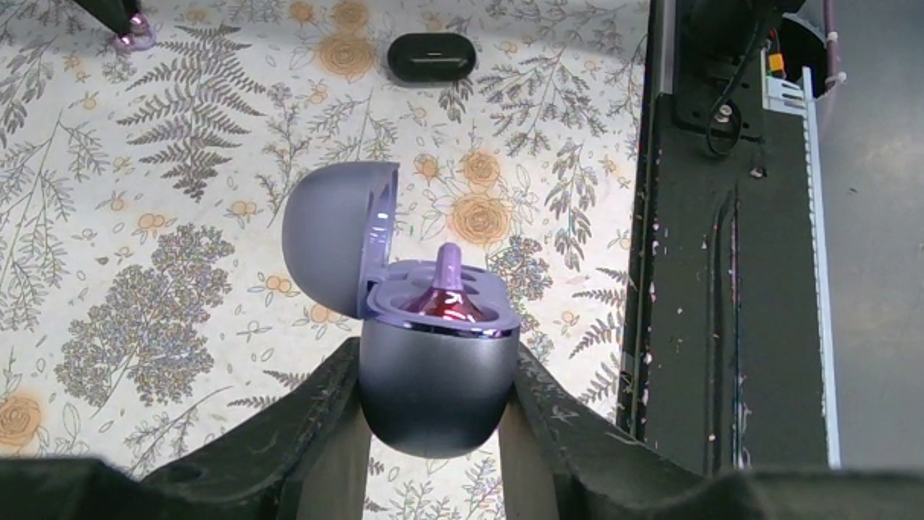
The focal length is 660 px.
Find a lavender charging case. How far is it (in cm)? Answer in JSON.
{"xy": [438, 363], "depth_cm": 10.3}
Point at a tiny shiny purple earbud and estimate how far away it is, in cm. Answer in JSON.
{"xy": [442, 302], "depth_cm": 10.6}
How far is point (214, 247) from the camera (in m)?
0.43
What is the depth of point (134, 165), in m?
0.45
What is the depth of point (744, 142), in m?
0.51
